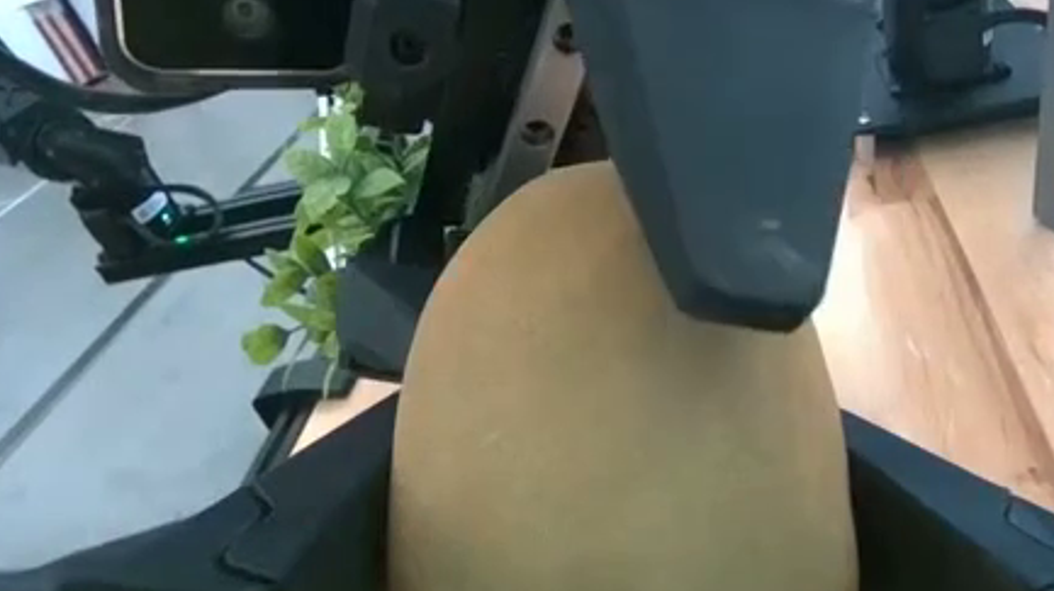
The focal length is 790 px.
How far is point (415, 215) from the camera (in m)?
0.168
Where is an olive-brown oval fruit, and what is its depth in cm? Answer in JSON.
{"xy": [624, 563], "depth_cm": 7.0}
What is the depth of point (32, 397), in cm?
221.4
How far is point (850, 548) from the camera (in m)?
0.078
